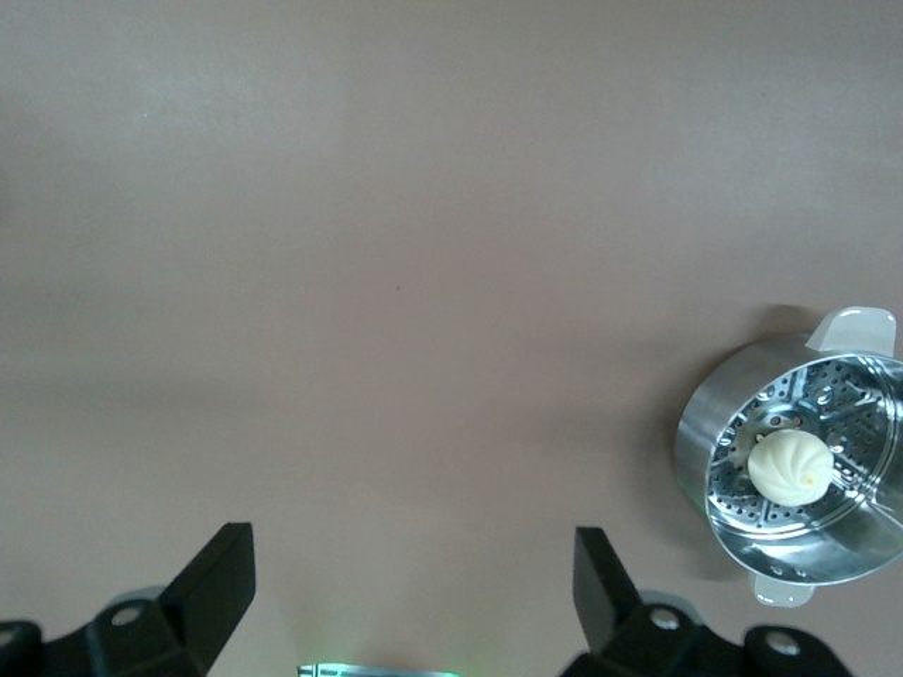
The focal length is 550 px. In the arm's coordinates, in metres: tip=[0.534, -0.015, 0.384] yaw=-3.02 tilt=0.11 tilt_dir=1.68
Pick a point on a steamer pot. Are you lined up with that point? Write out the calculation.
Steamer pot: pixel (704, 454)
Where the gripper would land: (440, 311)
Gap right in the image ≈ 0.247 m
Gap up in the image ≈ -0.128 m
Image right, in the arm's axes = (cos(yaw), sin(yaw)) = (cos(-3.02), sin(-3.02)) = (-0.993, -0.121)
Image up, in the arm's axes = (-sin(yaw), cos(yaw)) = (0.121, -0.993)
Move = gap right * image right + gap up * image up = 0.247 * (-0.993, -0.121) + (-0.128) * (0.121, -0.993) = (-0.261, 0.097) m
Goal = tip + move = (0.534, -0.015) + (-0.261, 0.097) = (0.273, 0.082) m
Distance to move = sqrt((-0.261)^2 + 0.097^2) = 0.278 m
Lined up (within 0.02 m)? 0.278 >= 0.02, so no
